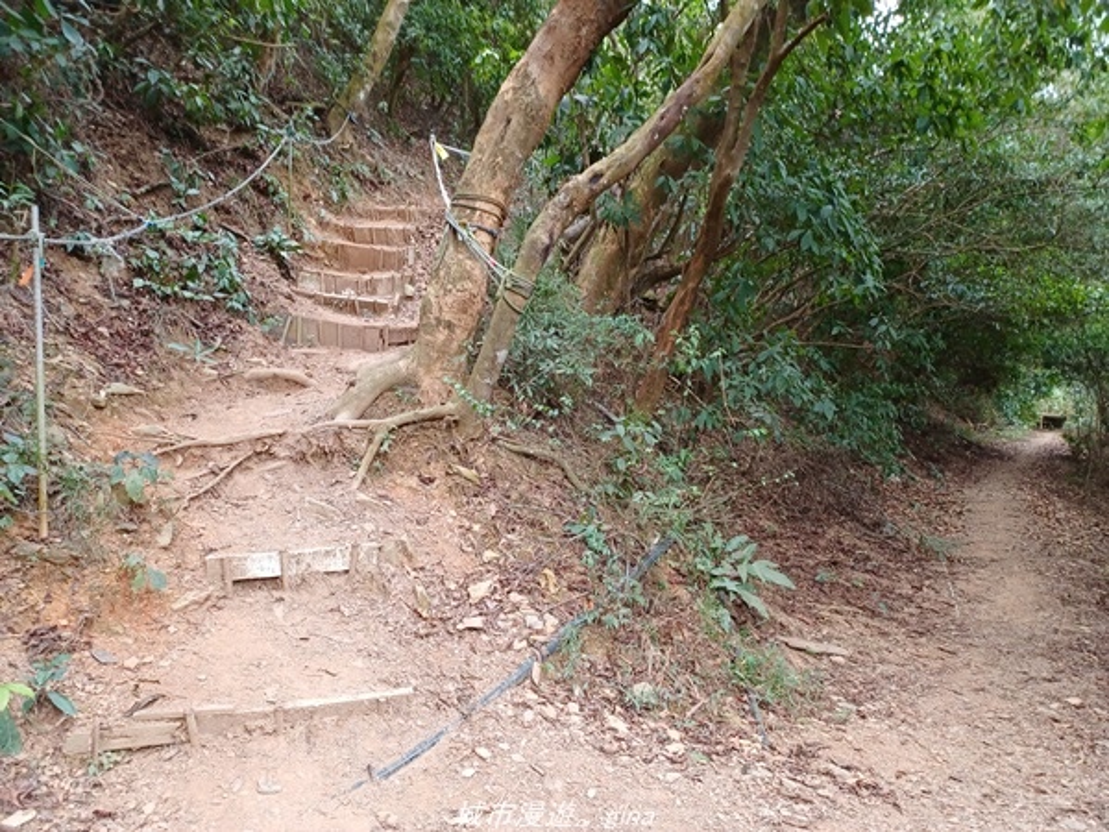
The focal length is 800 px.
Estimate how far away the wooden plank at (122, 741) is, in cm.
285.0
